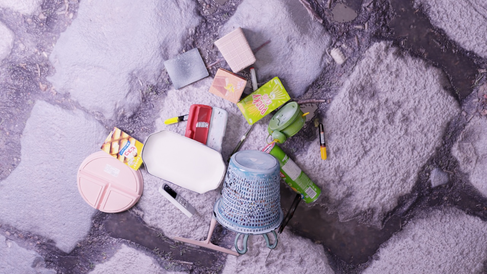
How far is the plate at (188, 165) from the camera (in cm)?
109.9
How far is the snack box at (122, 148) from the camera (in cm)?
115.7
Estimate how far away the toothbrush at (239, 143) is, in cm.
116.6
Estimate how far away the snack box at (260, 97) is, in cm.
111.2
